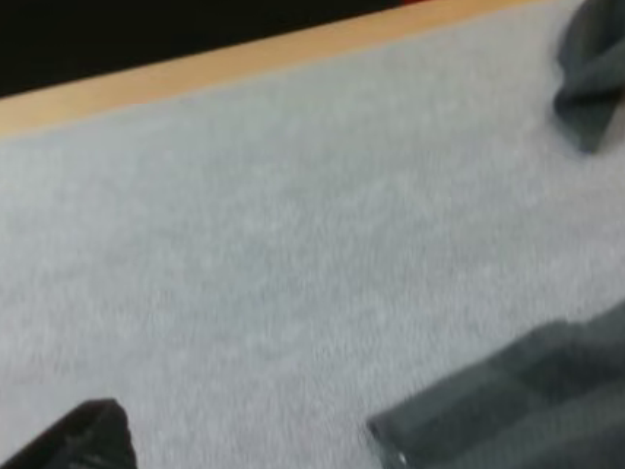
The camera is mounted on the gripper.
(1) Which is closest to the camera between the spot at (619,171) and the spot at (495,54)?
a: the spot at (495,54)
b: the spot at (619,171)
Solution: b: the spot at (619,171)
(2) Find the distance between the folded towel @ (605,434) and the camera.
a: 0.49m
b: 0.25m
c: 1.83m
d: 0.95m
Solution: a: 0.49m
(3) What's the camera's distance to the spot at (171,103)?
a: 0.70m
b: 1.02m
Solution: a: 0.70m
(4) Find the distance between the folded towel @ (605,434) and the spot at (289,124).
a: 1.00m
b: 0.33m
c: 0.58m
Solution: b: 0.33m
